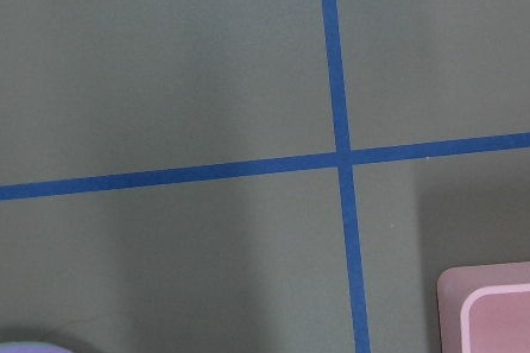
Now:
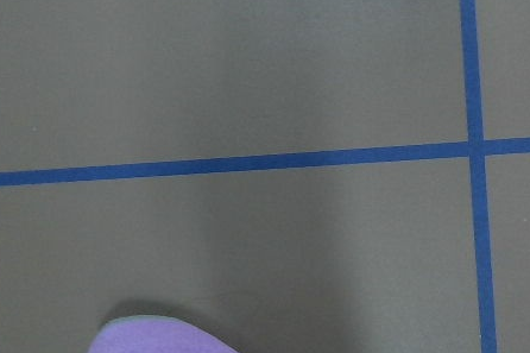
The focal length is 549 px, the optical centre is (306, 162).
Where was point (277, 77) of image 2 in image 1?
[147, 93]
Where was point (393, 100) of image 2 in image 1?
[264, 114]
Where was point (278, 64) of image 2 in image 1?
[148, 80]
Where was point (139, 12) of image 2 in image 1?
[3, 29]
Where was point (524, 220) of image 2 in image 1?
[391, 226]
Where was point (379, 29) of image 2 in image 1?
[247, 44]
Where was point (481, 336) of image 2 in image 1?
[355, 341]
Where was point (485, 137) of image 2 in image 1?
[352, 147]
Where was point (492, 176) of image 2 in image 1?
[360, 185]
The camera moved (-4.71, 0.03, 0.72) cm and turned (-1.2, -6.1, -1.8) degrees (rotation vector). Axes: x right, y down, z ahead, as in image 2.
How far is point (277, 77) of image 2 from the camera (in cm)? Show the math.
In image 1: (147, 93)
Lens distortion: small
Corrected for the turn = (147, 93) rotated by (1.2, 6.1, 1.8) degrees = (211, 79)
Shift in x = 211 − 277 = -66 px
Pixels from centre = 211 − 306 = -95 px
Depth = (focal length × move right − pixels from centre × move ahead) / shift = (549 × (-4.71) − (-95) × 0.72) / (-66) = (-2585.79 − (-68.4)) / (-66) = -2517.39 / (-66) = 38.1 cm
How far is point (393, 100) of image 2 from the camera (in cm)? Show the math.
In image 1: (264, 114)
Lens distortion: small
Corrected for the turn = (264, 114) rotated by (1.2, 6.1, 1.8) degrees = (324, 102)
Shift in x = 324 − 393 = -69 px
Pixels from centre = 324 − 306 = 18 px
Depth = (focal length × move right − pixels from centre × move ahead) / shift = (549 × (-4.71) − 18 × 0.72) / (-69) = (-2585.79 − 12.96) / (-69) = -2598.75 / (-69) = 37.7 cm
